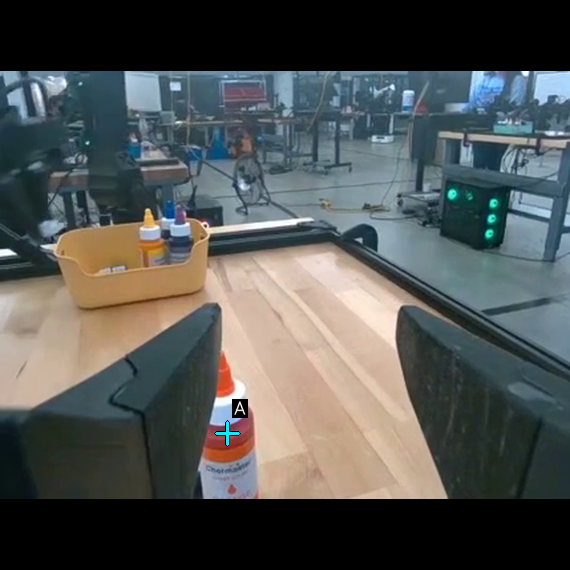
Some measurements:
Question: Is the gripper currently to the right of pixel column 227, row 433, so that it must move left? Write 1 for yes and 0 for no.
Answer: 1

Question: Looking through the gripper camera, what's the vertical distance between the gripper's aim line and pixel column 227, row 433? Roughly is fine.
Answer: Moving 12 centimetres down aligns it.

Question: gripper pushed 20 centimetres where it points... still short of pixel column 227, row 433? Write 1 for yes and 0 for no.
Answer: 0

